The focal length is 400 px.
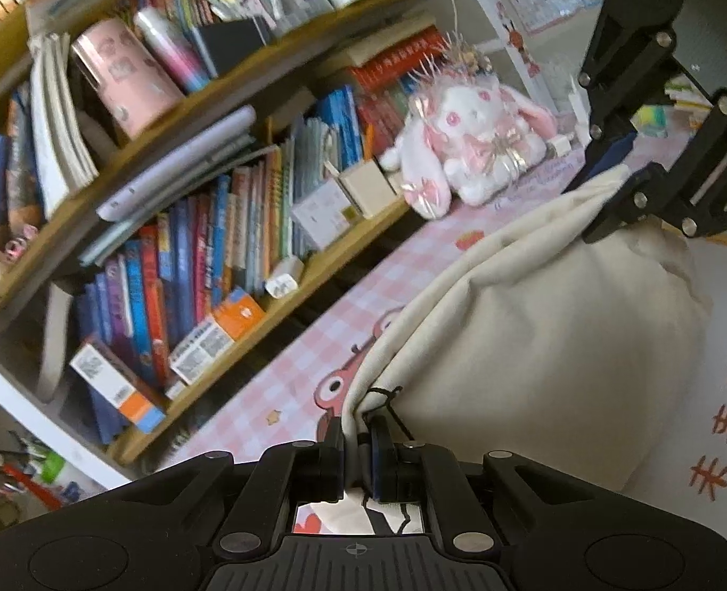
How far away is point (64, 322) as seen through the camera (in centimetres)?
40.2

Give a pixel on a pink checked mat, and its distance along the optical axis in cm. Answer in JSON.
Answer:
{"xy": [303, 356], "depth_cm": 46.1}

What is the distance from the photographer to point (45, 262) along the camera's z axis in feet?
1.354

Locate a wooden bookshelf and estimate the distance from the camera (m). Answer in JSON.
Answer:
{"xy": [286, 293], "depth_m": 0.524}

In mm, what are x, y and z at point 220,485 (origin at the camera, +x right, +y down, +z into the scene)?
(-31, 41, 75)

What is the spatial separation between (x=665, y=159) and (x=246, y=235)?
565 mm

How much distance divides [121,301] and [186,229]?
13.3cm

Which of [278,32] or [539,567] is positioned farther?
[278,32]

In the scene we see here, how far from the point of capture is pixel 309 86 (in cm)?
60.4

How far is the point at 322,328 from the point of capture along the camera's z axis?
1.591 ft

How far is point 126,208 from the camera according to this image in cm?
37.1

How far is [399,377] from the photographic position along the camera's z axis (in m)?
0.125

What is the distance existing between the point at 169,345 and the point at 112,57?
0.391 m

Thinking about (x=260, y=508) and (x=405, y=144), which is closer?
(x=260, y=508)

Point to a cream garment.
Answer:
[542, 325]

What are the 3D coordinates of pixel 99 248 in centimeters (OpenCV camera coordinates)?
(-32.9, -6.4, 41.2)

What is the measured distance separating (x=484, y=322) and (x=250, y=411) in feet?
1.205

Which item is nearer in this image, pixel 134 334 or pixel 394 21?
pixel 134 334

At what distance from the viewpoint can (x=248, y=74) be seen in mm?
431

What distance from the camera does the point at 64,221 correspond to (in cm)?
35.2
